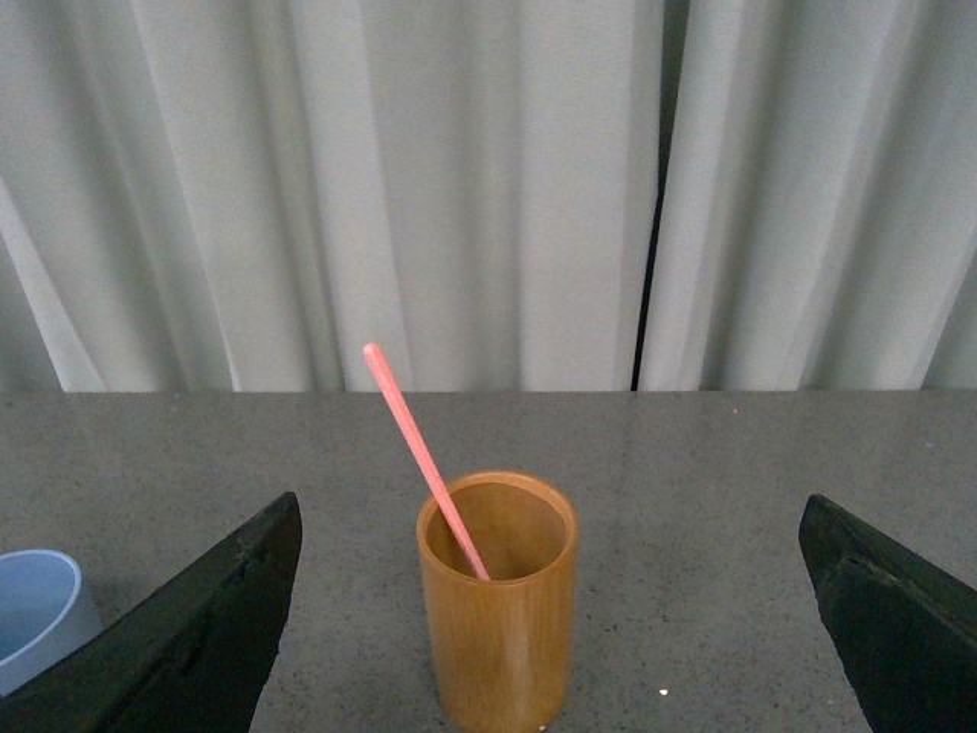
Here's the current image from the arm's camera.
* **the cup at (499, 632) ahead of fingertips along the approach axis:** 114 mm
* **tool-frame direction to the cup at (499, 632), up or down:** down
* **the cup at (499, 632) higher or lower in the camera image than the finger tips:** lower
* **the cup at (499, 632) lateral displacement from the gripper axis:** 3 mm to the left
